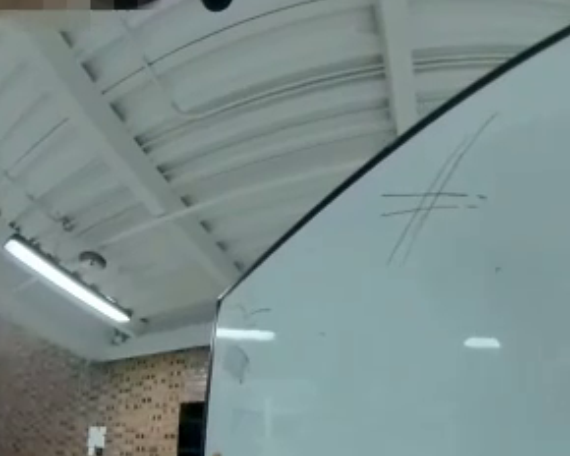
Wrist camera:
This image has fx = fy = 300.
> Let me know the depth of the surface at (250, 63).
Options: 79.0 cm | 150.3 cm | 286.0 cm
150.3 cm
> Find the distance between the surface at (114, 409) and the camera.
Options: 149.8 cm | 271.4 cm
271.4 cm
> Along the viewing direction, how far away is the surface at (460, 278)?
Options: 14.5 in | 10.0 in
10.0 in
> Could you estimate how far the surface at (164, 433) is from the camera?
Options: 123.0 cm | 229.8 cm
229.8 cm
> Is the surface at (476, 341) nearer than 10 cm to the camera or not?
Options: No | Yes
No
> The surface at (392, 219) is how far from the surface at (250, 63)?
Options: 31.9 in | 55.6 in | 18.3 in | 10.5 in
55.6 in
